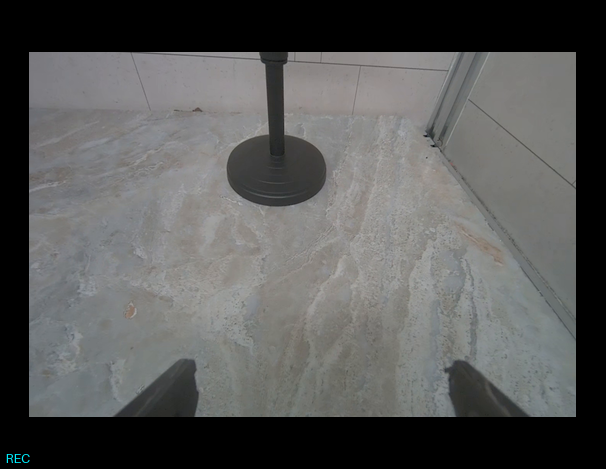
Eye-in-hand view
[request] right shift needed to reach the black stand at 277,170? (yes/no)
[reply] No
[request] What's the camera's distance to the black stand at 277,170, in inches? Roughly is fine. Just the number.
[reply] 12
